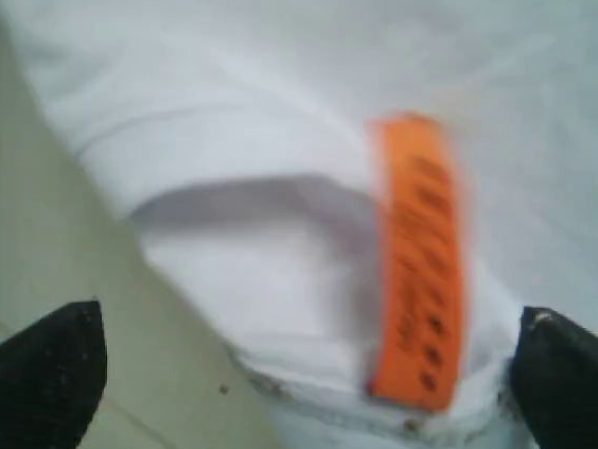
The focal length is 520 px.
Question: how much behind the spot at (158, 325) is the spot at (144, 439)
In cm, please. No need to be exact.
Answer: 4 cm.

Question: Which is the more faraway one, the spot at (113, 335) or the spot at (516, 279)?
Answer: The spot at (113, 335).

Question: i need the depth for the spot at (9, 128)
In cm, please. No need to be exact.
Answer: 20 cm.

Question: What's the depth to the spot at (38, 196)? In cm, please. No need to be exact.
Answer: 21 cm.

